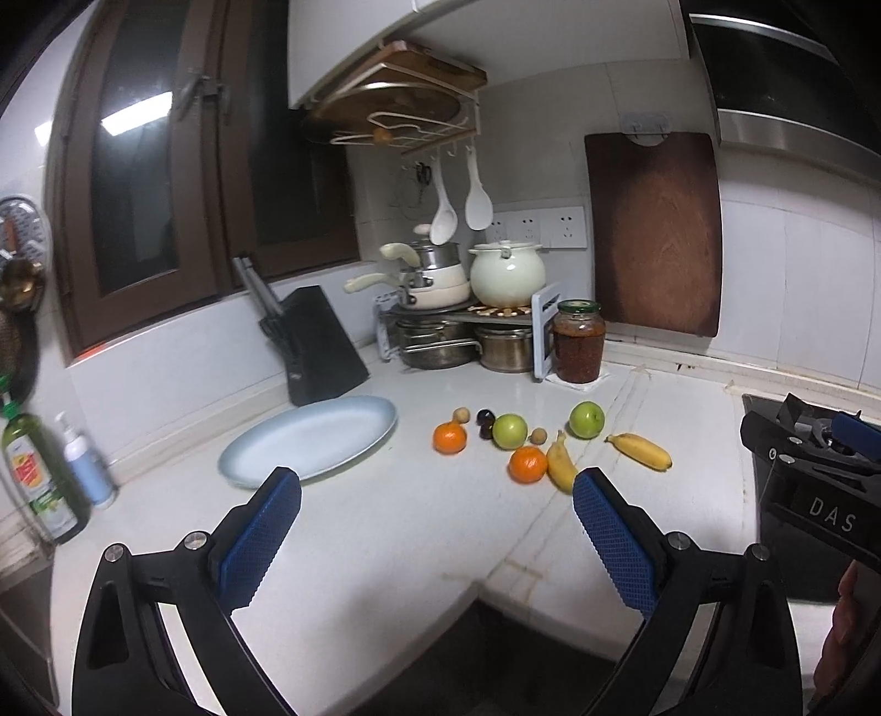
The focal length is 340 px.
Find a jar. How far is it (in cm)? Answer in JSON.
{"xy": [579, 326], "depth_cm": 55.6}
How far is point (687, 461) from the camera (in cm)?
34.5
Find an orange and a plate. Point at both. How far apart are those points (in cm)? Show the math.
Orange: at (527, 463), depth ≈ 37.5 cm
Plate: at (313, 438), depth ≈ 53.7 cm
Difference across the image ≈ 31.3 cm
Depth difference = 53.7 - 37.5 = 16.2 cm
Total distance = √(difference across the image² + depth difference²) = √(31.3² + 16.2²) = 35.2 cm
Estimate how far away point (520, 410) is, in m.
0.545
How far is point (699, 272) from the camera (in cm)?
45.9
